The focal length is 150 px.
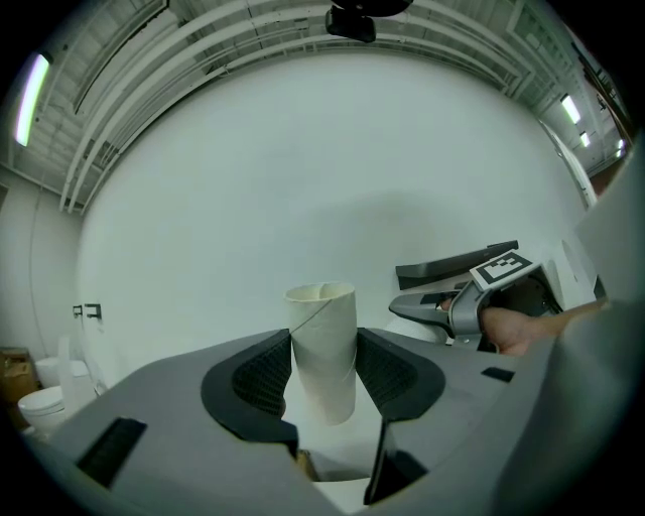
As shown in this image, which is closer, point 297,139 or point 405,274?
point 405,274

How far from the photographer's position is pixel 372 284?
30.2 centimetres

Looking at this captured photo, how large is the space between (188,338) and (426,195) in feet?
2.490

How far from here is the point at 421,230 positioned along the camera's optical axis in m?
0.313

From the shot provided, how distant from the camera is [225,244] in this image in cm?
35.9

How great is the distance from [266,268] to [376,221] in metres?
0.271

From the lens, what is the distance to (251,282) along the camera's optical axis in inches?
13.10

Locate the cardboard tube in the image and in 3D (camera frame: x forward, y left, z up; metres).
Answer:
[323, 334], at (0.080, -0.001, -0.044)

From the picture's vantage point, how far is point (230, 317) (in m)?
0.322

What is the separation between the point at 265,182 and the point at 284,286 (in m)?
0.282

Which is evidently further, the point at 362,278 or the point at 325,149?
the point at 325,149

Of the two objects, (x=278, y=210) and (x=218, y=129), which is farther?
(x=218, y=129)

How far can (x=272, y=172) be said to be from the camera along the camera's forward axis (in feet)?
1.259

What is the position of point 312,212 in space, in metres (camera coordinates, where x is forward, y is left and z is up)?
(0.346, 0.021, 0.102)

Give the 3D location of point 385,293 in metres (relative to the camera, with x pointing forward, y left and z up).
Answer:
(0.296, -0.131, -0.079)

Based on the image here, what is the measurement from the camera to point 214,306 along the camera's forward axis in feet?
1.089

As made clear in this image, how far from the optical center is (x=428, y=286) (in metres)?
0.284

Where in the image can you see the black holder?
(459, 265)

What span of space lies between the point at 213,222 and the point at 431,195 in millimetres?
598
